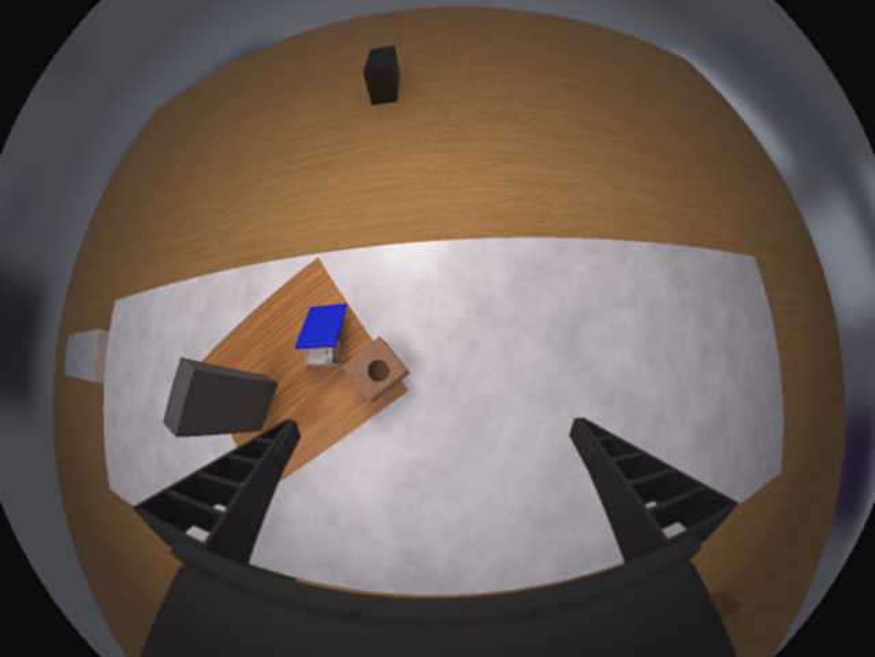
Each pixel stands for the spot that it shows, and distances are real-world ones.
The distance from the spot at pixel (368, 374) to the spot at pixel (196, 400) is 21.1cm.
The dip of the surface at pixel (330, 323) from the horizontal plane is 30 deg.
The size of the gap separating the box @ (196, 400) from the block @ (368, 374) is 12.0cm.
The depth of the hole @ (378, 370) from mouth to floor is 2.2cm.
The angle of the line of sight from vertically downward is 14 deg.
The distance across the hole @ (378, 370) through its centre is 2.8cm.
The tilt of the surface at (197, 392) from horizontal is 90 deg.
